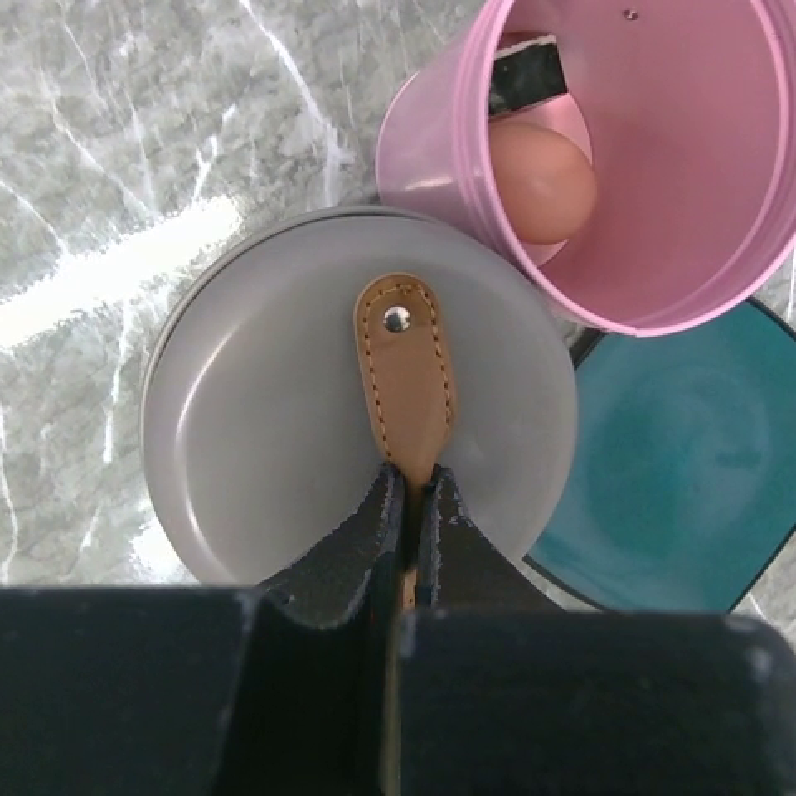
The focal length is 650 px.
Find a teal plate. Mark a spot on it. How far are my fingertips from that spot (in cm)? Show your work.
Where the fingertips would meet: pixel (423, 479), depth ≈ 14.9 cm
Teal plate: pixel (718, 427), depth ≈ 36.0 cm
Ahead = object depth − fingertip depth = 36.0 − 14.9 = 21.1 cm
Right of the fingertips ≈ 15.6 cm
Down from the fingertips ≈ -0.4 cm
Straight-line distance = √(ahead² + right² + down²) = √(21.1² + 15.6² + (-0.4)²) = 26.2 cm
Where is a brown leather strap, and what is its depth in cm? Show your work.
Pixel: (408, 382)
Opposite edges: (365, 393), (451, 375)
Span in pixels = √((451 − 365)² + (393 − 375)²) = 88 px
Physical span ≈ 1.8 cm
Distance = focal length × physical span ÷ span in pixels = 650 × 1.8 ÷ 88 = 13.3 cm
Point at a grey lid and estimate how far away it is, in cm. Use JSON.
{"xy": [261, 456], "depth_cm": 14.4}
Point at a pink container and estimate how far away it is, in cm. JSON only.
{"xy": [703, 106], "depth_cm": 21.7}
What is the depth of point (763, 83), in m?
0.190
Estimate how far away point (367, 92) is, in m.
0.286
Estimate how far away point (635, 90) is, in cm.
24.7
